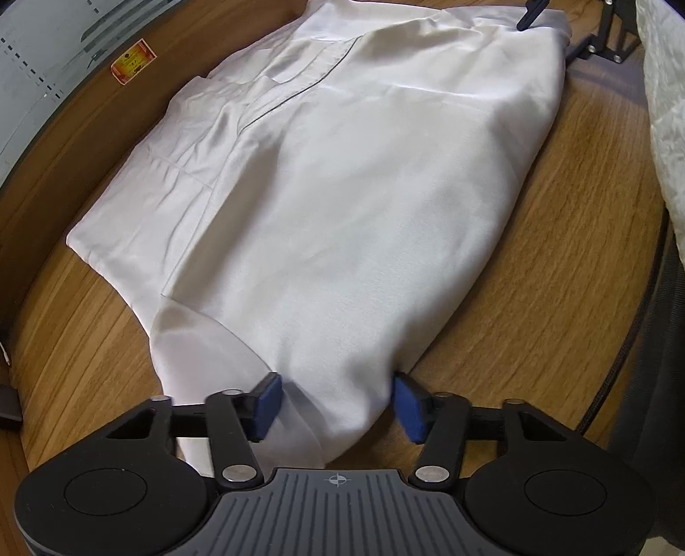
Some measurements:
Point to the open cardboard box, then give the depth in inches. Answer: Not in frame
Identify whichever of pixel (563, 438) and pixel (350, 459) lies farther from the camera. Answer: Pixel (350, 459)
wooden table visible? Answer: Yes
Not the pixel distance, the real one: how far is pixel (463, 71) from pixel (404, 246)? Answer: Around 7.3 inches
